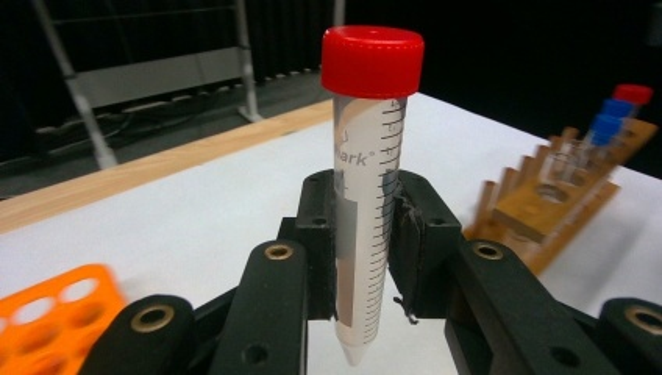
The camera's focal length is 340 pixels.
Along the camera's viewing axis, the spot at (x=625, y=222) is thirty-four centimetres out.
Between the spot at (x=409, y=200) and the spot at (x=28, y=67), the one that lies farther from the camera is the spot at (x=28, y=67).
The distance between the lens and the spot at (x=92, y=149) is one hundred sixty-four centimetres.
From the camera's viewpoint, the closer of the spot at (x=487, y=99) and the spot at (x=199, y=261) is the spot at (x=199, y=261).
The spot at (x=191, y=64) is at a depth of one hundred sixty-two centimetres.
The distance separating the spot at (x=28, y=67) and the spot at (x=625, y=222) is roughly two hundred twenty-one centimetres.
The straight-line distance between the spot at (x=191, y=64) and the spot at (x=487, y=99) is one hundred thirty-three centimetres.
The spot at (x=92, y=149) and the spot at (x=199, y=261) sit about one hundred seventy-three centimetres from each other.
